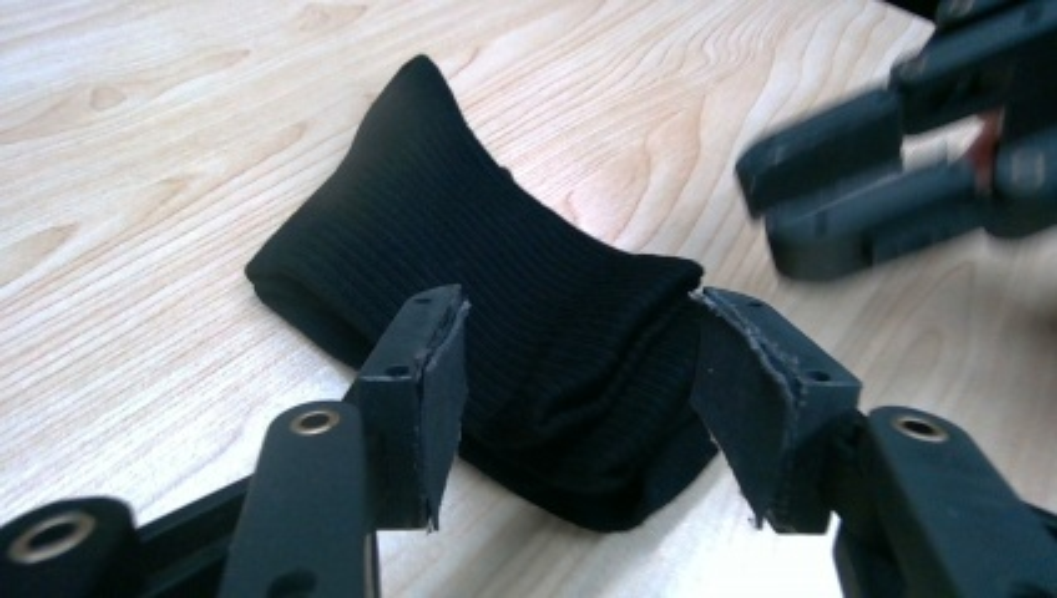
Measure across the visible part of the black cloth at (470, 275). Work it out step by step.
Physical size ≈ 13.7 cm
Opposite edges: (336, 171), (706, 459)
Size in pixels = √((706 − 336)² + (459 − 171)²) = 469 px
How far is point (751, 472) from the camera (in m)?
0.080
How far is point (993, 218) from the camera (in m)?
0.106
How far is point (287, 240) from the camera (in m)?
0.155
